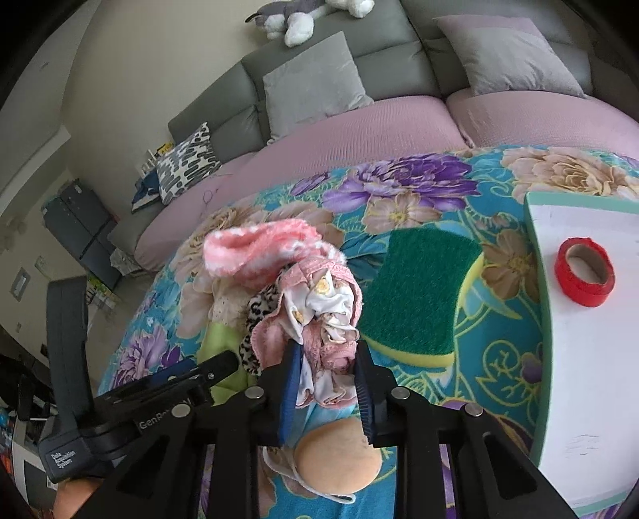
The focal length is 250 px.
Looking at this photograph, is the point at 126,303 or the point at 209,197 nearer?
the point at 209,197

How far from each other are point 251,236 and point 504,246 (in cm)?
20.8

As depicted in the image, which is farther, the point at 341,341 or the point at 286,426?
the point at 341,341

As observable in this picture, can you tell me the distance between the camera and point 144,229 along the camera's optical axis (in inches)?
43.61

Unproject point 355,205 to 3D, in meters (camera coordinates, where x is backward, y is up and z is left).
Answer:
(-0.286, 0.093, -0.038)

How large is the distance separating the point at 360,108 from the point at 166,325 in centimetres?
73.3

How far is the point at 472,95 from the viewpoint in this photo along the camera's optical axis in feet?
1.43

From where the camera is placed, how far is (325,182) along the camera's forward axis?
35.9 centimetres

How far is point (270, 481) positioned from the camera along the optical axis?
0.13m

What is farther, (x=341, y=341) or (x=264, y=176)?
(x=264, y=176)

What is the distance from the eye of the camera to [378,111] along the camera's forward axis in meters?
0.52

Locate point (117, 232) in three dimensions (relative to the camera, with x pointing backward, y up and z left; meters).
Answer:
(-1.084, 0.303, 1.263)

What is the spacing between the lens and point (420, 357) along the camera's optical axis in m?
0.13

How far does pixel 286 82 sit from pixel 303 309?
937 mm

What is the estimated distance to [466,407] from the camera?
0.210 feet

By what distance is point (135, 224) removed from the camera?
1.10 m

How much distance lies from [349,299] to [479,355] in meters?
0.10

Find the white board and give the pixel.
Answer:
[591,359]
